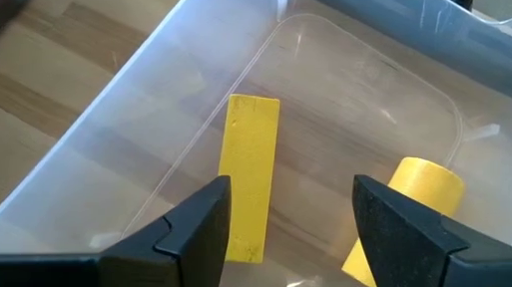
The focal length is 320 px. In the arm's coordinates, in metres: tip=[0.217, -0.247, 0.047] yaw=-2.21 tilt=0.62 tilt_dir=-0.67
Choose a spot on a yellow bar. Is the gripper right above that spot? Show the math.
Yellow bar: pixel (249, 150)
Going straight down, the gripper lands at: (283, 198)
Gap right in the picture ≈ -0.018 m
Gap up in the picture ≈ 0.020 m
Picture right, in the arm's axes = (cos(yaw), sin(yaw)) = (cos(-2.21), sin(-2.21)) = (-0.597, -0.803)
Picture up, in the arm's axes = (-sin(yaw), cos(yaw)) = (0.803, -0.597)
Move = gap right × picture right + gap up × picture up = -0.018 × (-0.597, -0.803) + 0.020 × (0.803, -0.597) = (0.027, 0.003) m
Target = tip + move = (0.217, -0.247) + (0.027, 0.003) = (0.244, -0.244) m
Length of the move = √(0.027² + 0.003²) = 0.027 m
Lined up (within 0.02 m)? 0.027 ≥ 0.02, so no
